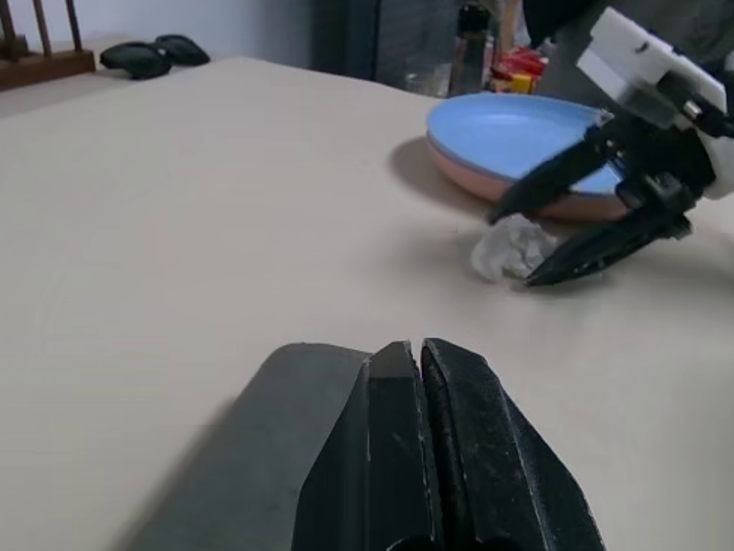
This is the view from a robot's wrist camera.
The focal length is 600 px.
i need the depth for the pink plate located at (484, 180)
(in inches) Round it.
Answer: 15 in
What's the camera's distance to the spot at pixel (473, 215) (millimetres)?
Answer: 396 mm
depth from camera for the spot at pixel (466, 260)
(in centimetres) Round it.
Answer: 34 cm
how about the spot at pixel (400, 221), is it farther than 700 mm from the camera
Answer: no
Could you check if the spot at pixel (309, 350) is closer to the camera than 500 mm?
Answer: yes
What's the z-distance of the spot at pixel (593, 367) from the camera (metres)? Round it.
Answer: 0.27 m
